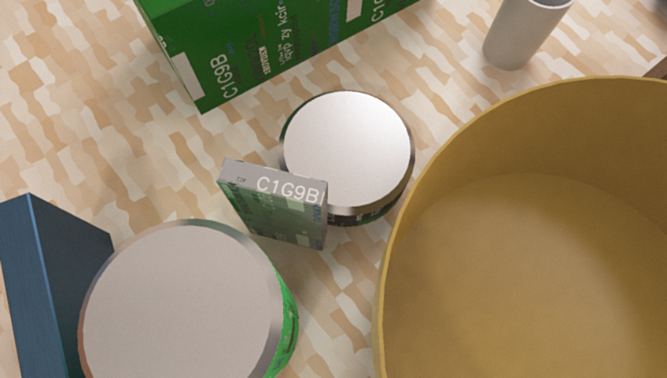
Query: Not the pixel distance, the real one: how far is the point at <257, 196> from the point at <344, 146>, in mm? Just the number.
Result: 83
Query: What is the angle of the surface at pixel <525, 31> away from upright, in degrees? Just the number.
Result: 1
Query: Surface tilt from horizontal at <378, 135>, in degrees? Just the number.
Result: 0
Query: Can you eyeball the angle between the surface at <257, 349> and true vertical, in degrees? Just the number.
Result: 90
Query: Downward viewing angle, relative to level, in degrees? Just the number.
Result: 70
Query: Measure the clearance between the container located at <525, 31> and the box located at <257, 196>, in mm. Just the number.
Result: 180
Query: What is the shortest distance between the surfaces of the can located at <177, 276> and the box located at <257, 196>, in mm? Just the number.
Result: 19
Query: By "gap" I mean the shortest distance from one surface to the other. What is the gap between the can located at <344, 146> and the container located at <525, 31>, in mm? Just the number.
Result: 98
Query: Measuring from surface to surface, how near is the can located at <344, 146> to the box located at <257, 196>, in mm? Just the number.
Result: 5
